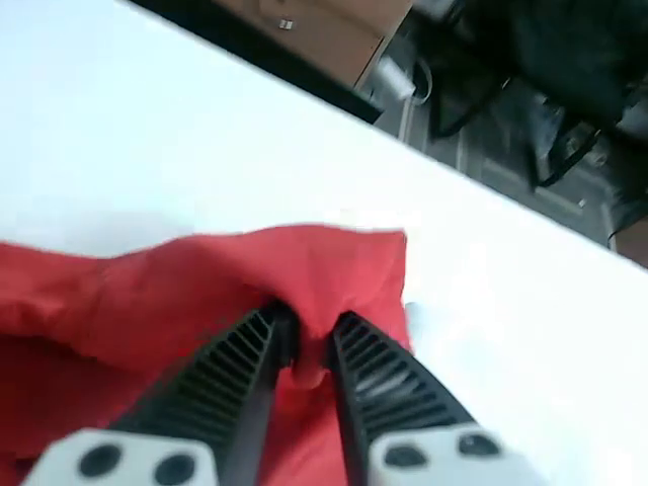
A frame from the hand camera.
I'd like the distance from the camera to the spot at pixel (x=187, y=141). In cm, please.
approx. 30 cm
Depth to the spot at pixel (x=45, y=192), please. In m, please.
approx. 0.24 m
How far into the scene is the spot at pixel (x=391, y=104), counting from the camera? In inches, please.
approx. 63 in
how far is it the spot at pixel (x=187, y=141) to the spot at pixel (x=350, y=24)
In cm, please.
approx. 90 cm
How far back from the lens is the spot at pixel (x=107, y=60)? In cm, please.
approx. 31 cm
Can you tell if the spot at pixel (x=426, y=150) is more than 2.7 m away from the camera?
no
